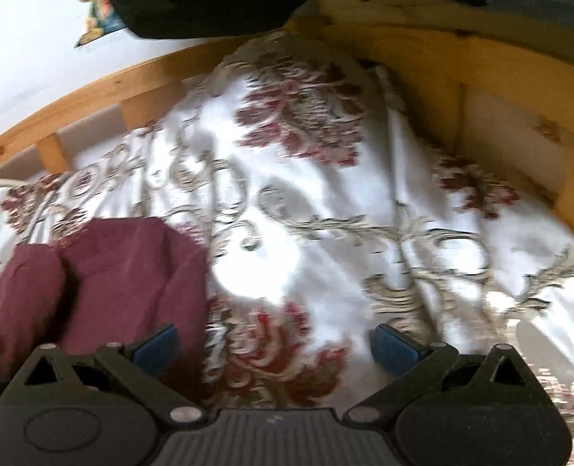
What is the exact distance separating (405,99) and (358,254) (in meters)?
0.224

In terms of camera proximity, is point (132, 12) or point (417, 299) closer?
point (417, 299)

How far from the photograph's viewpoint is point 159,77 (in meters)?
0.453

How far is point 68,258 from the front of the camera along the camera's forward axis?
0.957ft

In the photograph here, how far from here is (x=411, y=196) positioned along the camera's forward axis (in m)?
0.250

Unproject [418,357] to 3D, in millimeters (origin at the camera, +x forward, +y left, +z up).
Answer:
(88, -44, -40)

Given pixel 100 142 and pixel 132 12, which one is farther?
pixel 100 142

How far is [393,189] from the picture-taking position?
268 mm

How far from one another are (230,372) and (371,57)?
1.349 ft

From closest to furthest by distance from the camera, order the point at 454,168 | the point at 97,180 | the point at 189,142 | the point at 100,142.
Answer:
the point at 454,168
the point at 189,142
the point at 97,180
the point at 100,142

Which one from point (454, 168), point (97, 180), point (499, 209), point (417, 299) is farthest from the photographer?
point (97, 180)

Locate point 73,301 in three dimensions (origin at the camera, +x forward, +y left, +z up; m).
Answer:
(0.257, 0.225, -0.069)

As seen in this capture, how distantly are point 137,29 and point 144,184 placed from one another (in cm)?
19.6

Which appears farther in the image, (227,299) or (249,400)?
(227,299)

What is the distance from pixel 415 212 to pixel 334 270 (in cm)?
8.8

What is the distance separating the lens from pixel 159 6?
22.0 centimetres

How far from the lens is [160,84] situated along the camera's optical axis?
46.0 cm

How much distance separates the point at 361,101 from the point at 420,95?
0.072m

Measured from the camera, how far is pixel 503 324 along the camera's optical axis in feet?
0.388

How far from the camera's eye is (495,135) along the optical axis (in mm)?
234

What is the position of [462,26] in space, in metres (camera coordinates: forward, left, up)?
(0.203, -0.167, 0.200)

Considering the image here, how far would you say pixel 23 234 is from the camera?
366mm

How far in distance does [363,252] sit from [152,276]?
17.9cm
